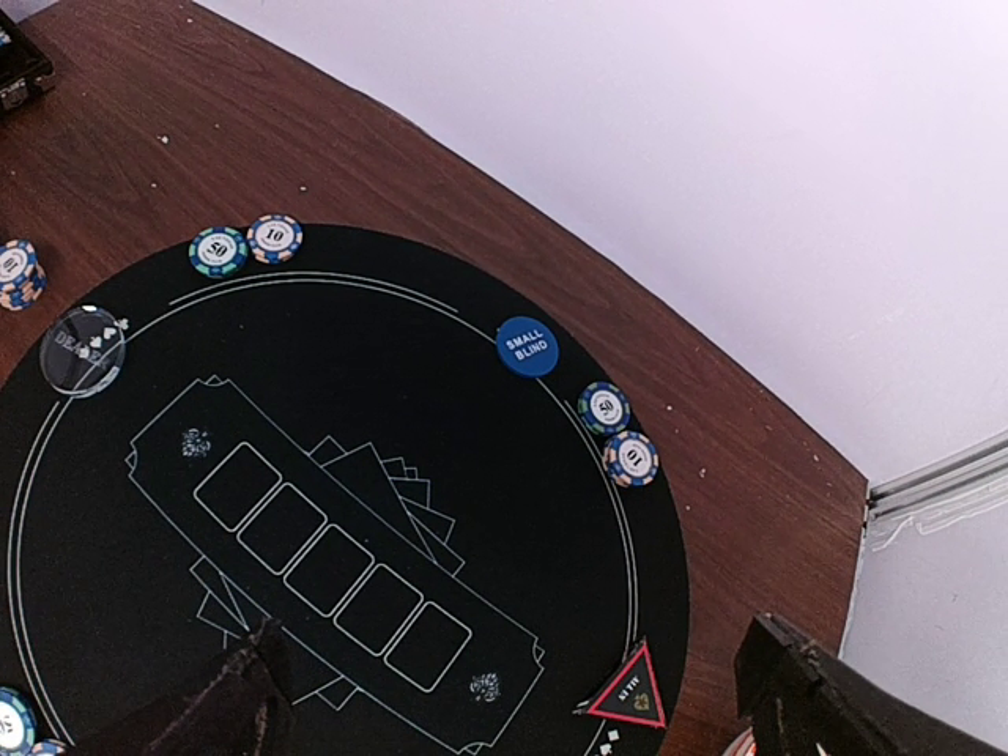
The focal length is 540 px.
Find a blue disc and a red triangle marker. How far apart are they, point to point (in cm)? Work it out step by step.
Blue disc: pixel (526, 345), depth: about 38.7 cm
Red triangle marker: pixel (627, 696), depth: about 28.9 cm
Gap across the image: about 23.2 cm
Depth gap = 38.7 - 28.9 = 9.8 cm
Straight-line distance = sqrt(gap across the image^2 + depth gap^2) = sqrt(23.2^2 + 9.8^2) = 25.2 cm
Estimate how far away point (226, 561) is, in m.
0.253
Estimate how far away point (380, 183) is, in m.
0.412
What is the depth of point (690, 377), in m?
0.443
